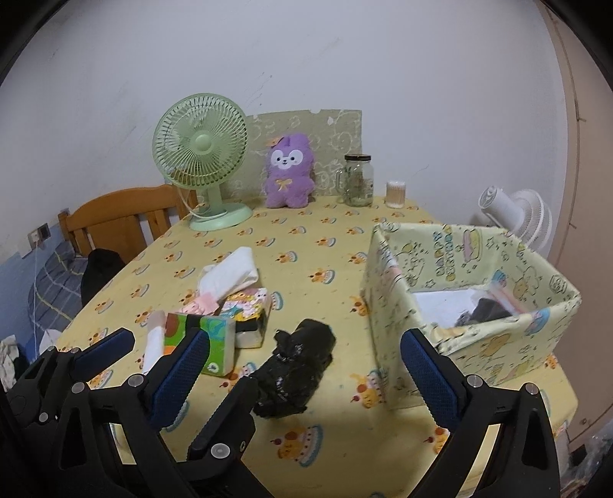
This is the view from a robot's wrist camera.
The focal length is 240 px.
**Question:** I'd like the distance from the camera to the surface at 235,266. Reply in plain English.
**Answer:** The camera is separated from the surface at 235,266 by 284 mm.

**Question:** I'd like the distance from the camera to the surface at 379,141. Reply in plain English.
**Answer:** The camera is separated from the surface at 379,141 by 627 mm.

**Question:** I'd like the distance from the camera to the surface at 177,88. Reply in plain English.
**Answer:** The camera is separated from the surface at 177,88 by 538 mm.

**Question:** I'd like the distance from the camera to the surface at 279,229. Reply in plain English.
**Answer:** The camera is separated from the surface at 279,229 by 503 mm.

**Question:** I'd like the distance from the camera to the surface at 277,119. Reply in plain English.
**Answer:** The camera is separated from the surface at 277,119 by 612 mm.

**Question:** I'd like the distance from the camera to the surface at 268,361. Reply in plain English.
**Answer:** The camera is separated from the surface at 268,361 by 175 mm.

